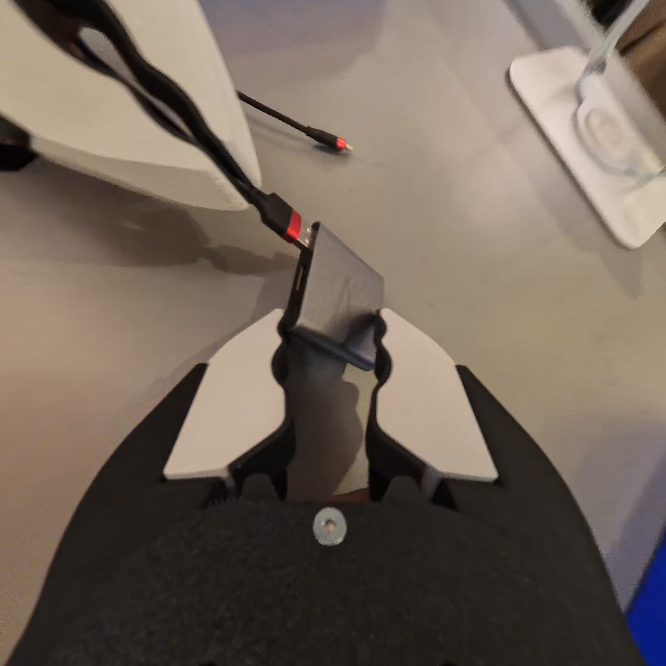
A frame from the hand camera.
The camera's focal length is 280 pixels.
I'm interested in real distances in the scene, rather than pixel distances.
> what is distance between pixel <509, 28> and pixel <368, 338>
41.9 cm
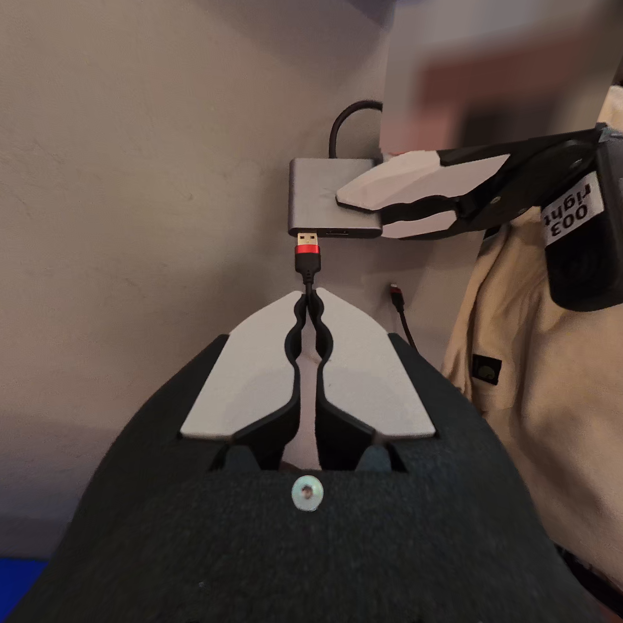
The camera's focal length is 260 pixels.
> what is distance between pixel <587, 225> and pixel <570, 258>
1.9 cm
